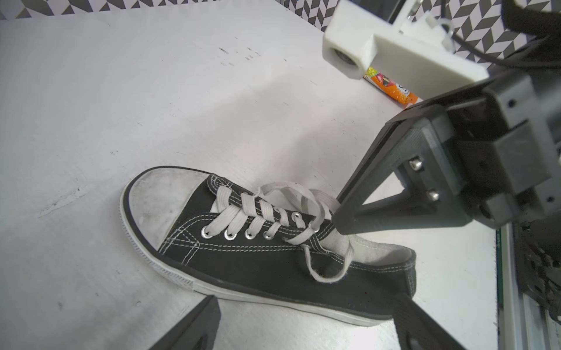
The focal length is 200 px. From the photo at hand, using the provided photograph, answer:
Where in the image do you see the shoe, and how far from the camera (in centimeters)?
[257,266], 16.5 centimeters

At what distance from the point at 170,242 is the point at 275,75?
0.309 meters

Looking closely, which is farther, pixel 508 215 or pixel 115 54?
pixel 115 54

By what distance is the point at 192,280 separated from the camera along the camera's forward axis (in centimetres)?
15.0

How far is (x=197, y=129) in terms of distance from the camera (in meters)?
0.248

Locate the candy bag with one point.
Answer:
(391, 87)

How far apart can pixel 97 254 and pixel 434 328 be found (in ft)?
0.745

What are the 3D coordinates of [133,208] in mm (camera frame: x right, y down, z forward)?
(-131, 19, 160)

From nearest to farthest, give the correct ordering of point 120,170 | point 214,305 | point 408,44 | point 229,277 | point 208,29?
1. point 214,305
2. point 408,44
3. point 229,277
4. point 120,170
5. point 208,29

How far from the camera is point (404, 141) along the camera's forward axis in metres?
0.114

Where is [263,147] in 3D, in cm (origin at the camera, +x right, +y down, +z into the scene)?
(-4.0, -4.6, 25.9)

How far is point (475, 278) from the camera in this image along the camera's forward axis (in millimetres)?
243

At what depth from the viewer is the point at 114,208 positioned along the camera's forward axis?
178 mm

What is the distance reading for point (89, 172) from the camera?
190 millimetres

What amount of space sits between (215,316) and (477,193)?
0.482 feet

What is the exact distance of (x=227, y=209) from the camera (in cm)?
16.7

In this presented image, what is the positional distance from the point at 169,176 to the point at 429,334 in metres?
0.201

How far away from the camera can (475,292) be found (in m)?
0.233

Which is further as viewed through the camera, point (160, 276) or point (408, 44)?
point (160, 276)
